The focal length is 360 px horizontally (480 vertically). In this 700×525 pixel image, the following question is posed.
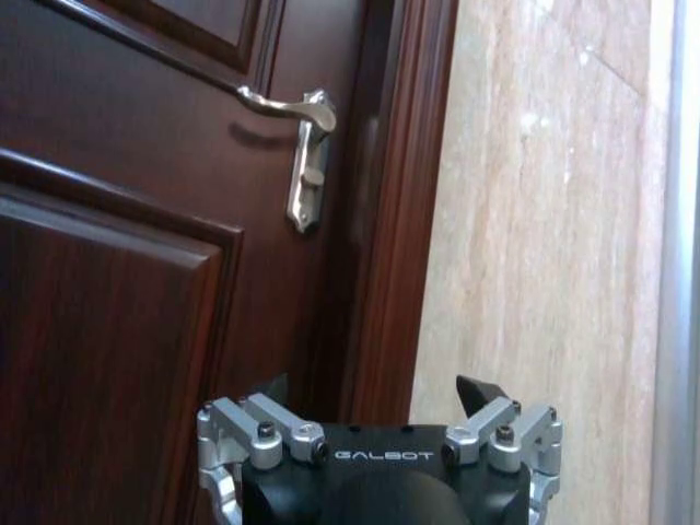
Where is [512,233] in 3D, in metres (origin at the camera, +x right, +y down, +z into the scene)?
(0.207, -0.034, 0.470)

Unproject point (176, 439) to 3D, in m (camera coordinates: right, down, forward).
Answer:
(-0.201, 0.144, 0.393)

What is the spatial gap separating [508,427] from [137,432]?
39.6 centimetres

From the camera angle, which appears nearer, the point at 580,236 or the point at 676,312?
the point at 580,236

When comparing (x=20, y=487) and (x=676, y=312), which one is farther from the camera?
(x=676, y=312)

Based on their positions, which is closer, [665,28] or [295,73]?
[295,73]

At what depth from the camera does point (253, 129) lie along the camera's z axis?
43.7 centimetres

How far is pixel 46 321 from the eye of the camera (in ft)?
1.157

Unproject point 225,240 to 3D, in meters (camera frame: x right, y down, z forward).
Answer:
(-0.155, -0.025, 0.420)

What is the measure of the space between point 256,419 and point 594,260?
56.7 cm

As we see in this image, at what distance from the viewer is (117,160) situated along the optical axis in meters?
0.380

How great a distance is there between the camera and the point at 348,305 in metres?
0.400

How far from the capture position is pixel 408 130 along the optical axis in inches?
15.61

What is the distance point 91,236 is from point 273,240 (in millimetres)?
191

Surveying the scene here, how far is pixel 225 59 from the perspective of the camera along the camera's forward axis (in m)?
0.431

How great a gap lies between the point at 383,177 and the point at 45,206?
34.9 centimetres

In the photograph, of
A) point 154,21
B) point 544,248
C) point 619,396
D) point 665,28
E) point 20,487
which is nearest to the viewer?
point 20,487

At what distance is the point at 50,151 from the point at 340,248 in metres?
0.313

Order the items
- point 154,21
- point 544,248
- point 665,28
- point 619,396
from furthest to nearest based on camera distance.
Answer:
point 665,28, point 619,396, point 544,248, point 154,21

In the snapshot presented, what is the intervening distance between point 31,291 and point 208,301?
0.540 feet

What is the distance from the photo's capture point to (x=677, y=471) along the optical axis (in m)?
0.549

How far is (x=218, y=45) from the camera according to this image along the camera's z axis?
42.8 centimetres

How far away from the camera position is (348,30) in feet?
1.632
